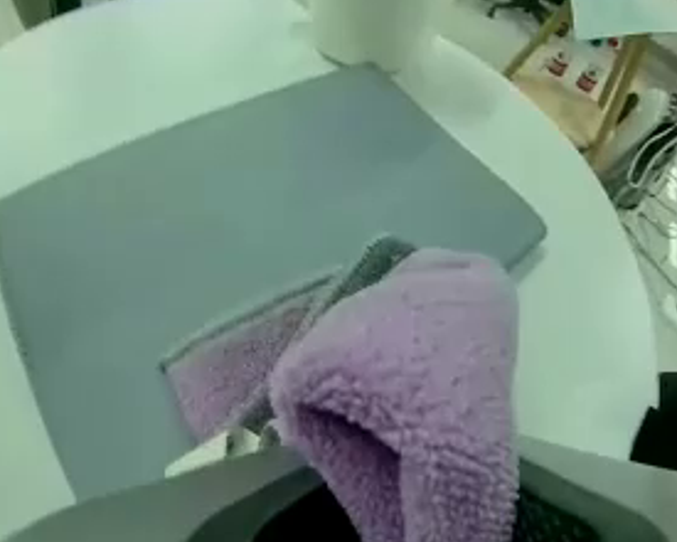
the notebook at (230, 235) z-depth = 5.8 inches.
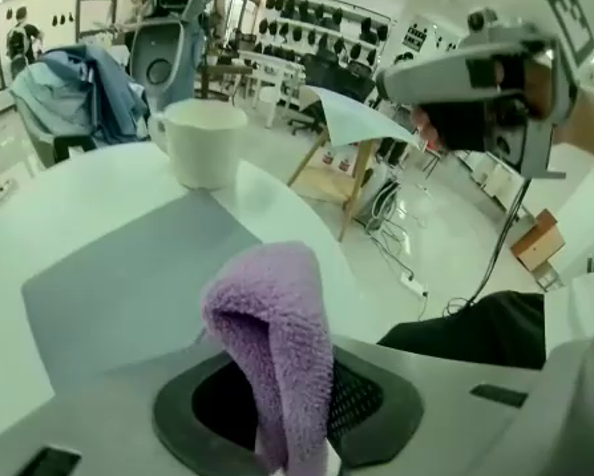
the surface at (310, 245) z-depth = 9.4 inches.
